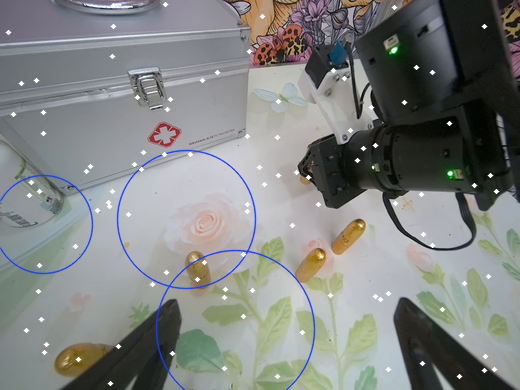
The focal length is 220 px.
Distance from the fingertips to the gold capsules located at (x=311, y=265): 141 mm.
